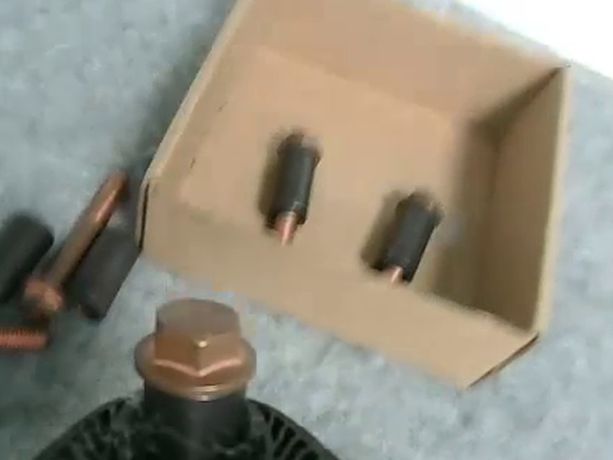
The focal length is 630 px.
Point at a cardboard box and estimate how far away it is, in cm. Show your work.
Pixel: (324, 285)
Edges: (189, 89), (555, 244)
Apparent size = sqrt((555 - 189)^2 + (244 - 89)^2) = 397 px
True size ≈ 15.1 cm
Distance = focal length * true size / apparent size = 630 * 15.1 / 397 = 24.0 cm
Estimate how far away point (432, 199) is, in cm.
30.8
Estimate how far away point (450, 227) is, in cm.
30.1
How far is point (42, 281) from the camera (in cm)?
23.3
